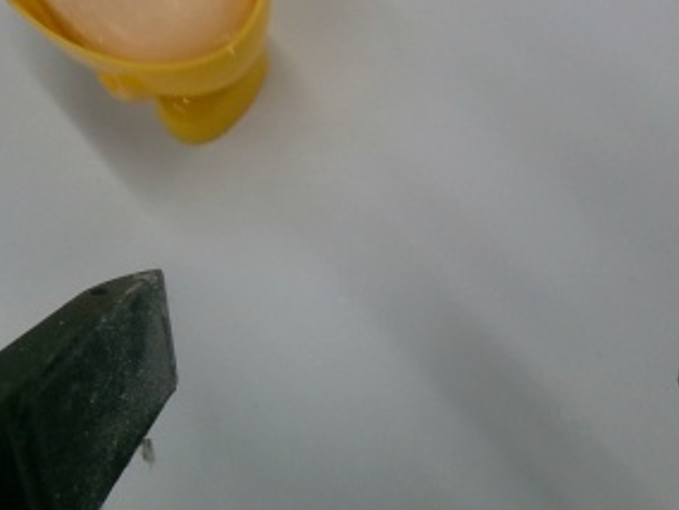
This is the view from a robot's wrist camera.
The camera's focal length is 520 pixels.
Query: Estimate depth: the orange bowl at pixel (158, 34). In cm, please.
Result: 15
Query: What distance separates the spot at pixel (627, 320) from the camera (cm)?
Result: 15
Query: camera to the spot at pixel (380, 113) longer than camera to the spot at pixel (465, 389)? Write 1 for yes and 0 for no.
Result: 1
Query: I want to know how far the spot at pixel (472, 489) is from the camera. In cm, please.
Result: 14
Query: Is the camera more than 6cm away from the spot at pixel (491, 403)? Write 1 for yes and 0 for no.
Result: 1
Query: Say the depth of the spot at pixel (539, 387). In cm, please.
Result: 15
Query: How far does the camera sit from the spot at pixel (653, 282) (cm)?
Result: 15
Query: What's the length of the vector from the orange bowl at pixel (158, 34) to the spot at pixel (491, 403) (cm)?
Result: 15
